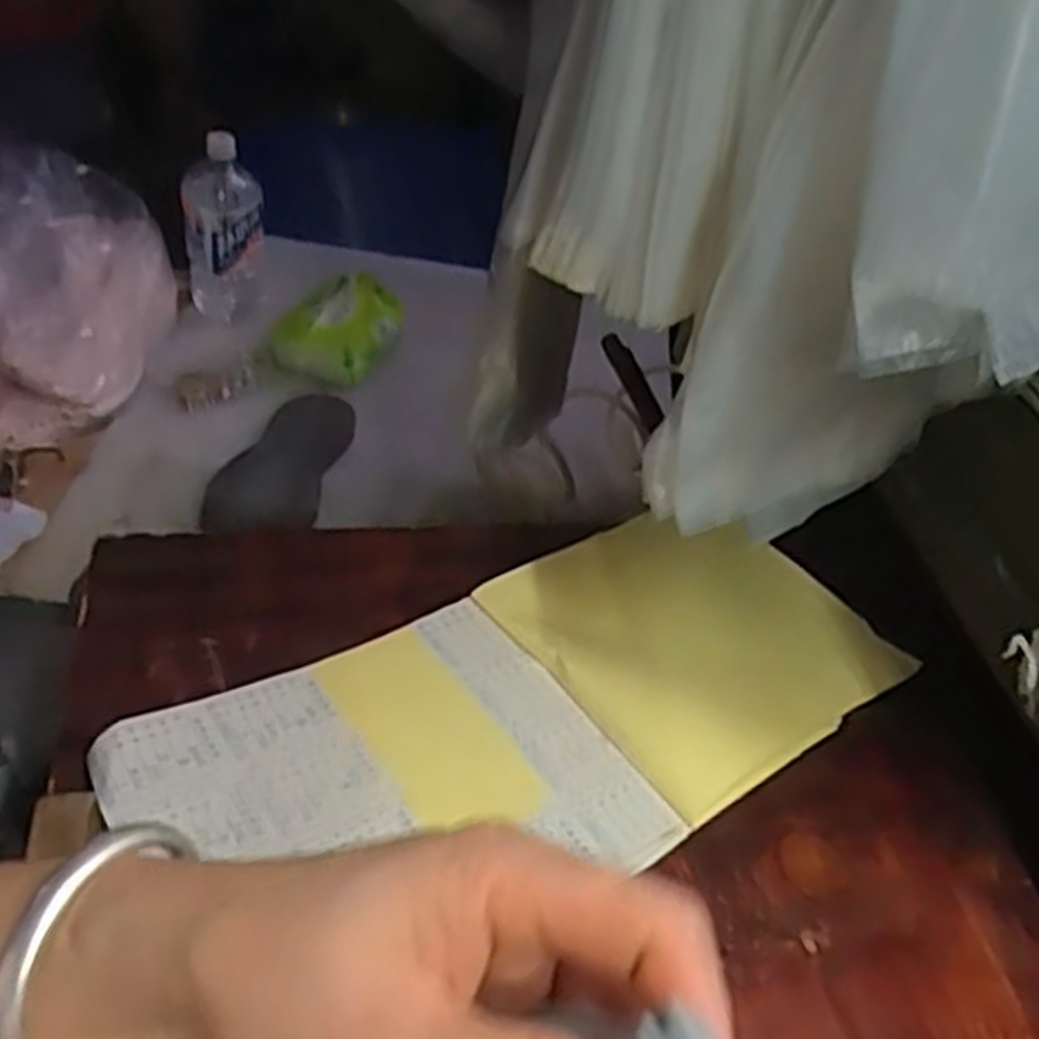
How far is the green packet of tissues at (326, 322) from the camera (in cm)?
123.6
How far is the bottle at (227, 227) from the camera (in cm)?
122.3
